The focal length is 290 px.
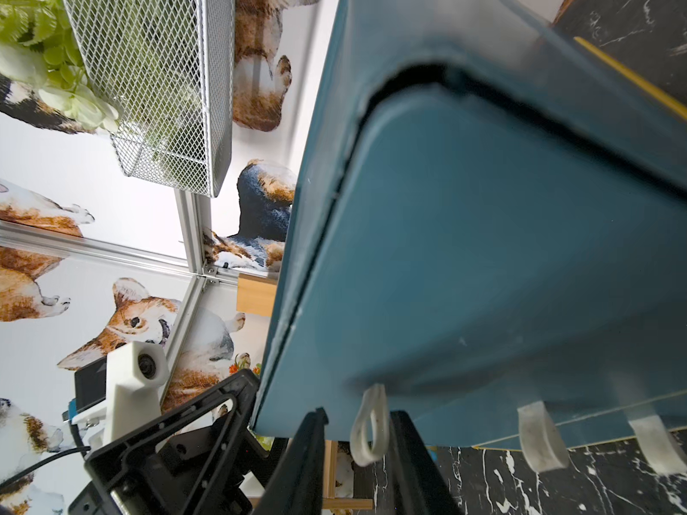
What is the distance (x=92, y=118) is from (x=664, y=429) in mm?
481

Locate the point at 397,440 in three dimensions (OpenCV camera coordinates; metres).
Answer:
(0.015, 0.046, 0.077)

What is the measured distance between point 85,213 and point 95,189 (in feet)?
0.300

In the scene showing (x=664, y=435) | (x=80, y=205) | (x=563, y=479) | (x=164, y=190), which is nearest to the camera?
(x=664, y=435)

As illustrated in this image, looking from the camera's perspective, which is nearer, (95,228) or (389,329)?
(389,329)

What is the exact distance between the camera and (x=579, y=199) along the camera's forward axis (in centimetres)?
4.2

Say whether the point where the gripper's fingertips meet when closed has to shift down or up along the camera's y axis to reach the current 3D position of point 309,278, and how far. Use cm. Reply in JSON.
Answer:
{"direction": "up", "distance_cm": 4.8}

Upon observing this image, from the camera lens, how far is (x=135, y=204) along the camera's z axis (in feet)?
2.048

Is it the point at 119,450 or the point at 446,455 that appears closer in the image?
the point at 119,450

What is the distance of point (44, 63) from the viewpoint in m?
0.267

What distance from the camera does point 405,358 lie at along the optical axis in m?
0.085

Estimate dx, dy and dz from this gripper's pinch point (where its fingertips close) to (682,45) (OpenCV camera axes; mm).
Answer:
(228, -188, 95)

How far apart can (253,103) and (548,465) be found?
19.29 inches

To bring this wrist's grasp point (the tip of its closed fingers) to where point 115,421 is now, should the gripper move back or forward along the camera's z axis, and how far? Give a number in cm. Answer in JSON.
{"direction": "forward", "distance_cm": 10.8}

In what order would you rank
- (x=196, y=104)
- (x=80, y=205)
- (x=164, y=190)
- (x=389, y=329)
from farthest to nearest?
(x=80, y=205), (x=164, y=190), (x=196, y=104), (x=389, y=329)

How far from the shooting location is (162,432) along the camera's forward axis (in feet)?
0.540

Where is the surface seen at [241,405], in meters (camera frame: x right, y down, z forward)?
(-0.061, 0.083, 0.176)

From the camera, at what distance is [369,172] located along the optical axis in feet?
0.131

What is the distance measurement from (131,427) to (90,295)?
25.07 inches

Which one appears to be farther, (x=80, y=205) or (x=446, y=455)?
(x=80, y=205)

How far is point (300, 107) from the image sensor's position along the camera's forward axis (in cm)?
44.1

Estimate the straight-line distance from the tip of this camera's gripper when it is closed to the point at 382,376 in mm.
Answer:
17

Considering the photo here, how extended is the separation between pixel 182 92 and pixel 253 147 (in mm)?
186

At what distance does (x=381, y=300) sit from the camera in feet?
0.203

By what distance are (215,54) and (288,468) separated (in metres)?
0.368

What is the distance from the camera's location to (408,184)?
0.138 ft

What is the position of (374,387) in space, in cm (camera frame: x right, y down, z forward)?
(1.1, 4.2, 9.8)
